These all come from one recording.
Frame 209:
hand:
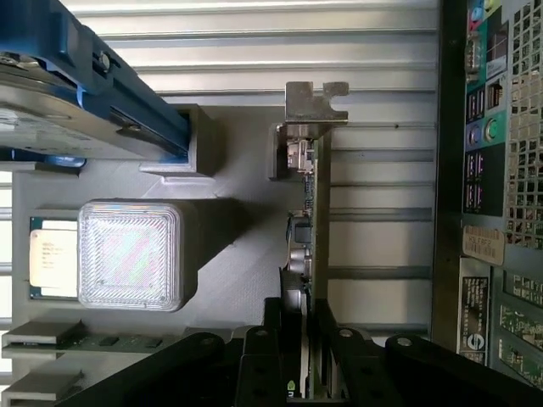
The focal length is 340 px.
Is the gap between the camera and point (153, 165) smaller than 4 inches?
no
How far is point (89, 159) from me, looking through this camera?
8.9 inches
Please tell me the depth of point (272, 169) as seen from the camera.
7.3 inches
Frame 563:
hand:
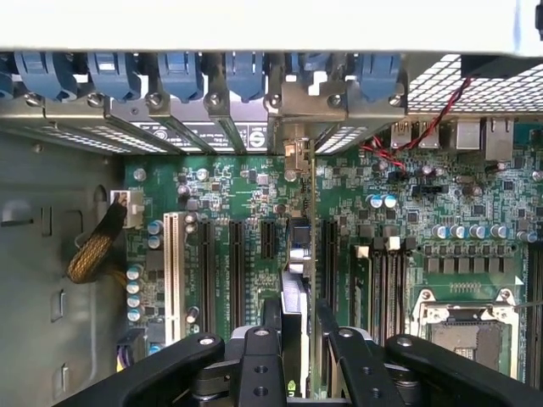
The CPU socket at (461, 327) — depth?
8.9 inches
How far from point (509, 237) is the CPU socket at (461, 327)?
2.8 inches
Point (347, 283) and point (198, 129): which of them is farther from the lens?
point (347, 283)
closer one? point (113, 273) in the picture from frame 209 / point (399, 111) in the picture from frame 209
point (113, 273) in the picture from frame 209
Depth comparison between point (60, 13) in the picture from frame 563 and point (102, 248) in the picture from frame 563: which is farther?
point (102, 248) in the picture from frame 563
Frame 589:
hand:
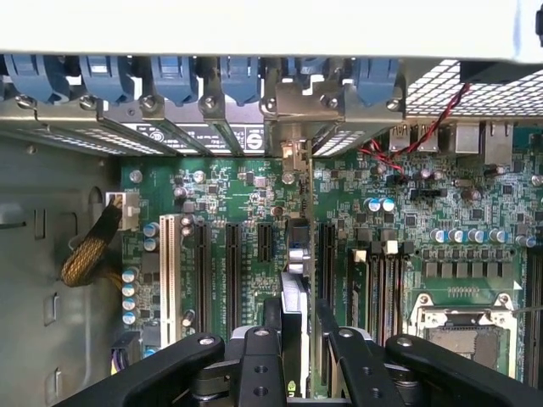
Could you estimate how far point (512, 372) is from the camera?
9.0 inches
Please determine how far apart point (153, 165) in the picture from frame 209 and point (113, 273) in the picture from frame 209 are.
4.5 inches
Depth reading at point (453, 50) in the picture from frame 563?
2.8 inches
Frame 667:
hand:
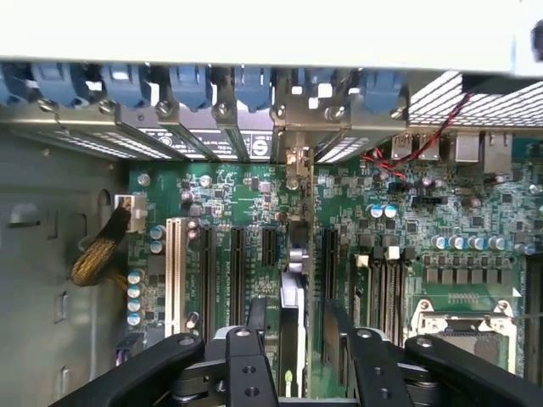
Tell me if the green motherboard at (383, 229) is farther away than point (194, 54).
yes
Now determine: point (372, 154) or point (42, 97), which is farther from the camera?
point (372, 154)
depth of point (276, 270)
8.9 inches
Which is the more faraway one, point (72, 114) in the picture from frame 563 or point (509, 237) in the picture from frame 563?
point (509, 237) in the picture from frame 563
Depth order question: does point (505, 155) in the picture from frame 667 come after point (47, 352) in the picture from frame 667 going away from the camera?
yes
